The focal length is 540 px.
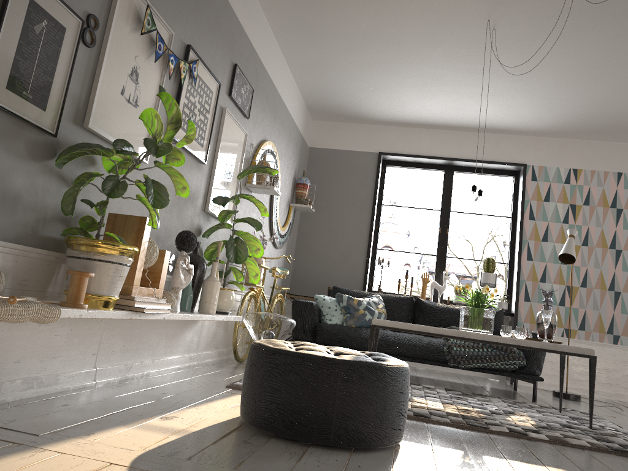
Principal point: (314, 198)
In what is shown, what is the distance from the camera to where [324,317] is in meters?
5.23

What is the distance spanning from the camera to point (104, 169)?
2631 mm

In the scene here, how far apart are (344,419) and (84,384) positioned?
1.33 metres

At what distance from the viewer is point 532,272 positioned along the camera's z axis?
21.2 feet

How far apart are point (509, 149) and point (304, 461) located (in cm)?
576

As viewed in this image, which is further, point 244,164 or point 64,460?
point 244,164

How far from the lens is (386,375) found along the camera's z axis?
2.16 m

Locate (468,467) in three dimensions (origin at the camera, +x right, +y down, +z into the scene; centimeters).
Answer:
(59, 103, 208)

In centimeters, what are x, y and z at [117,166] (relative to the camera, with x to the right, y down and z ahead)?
(-85, -14, 234)

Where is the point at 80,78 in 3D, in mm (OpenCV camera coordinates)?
(-1026, -524, 2379)

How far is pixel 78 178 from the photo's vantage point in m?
2.40

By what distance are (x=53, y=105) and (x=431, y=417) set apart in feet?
8.08

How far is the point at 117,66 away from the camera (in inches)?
103

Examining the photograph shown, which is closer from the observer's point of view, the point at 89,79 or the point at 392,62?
the point at 89,79

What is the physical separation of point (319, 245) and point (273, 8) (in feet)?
10.5

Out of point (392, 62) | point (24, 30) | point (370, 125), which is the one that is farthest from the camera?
point (370, 125)

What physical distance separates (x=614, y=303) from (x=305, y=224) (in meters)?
3.75

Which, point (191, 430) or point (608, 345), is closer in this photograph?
point (191, 430)

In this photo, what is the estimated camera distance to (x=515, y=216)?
22.4ft

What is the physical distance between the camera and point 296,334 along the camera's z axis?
5.10 meters

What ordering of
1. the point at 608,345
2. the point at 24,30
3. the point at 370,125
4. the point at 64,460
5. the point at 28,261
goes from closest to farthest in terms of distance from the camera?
the point at 64,460 < the point at 24,30 < the point at 28,261 < the point at 608,345 < the point at 370,125

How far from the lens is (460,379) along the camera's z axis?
5.80 metres

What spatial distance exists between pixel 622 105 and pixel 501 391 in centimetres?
317
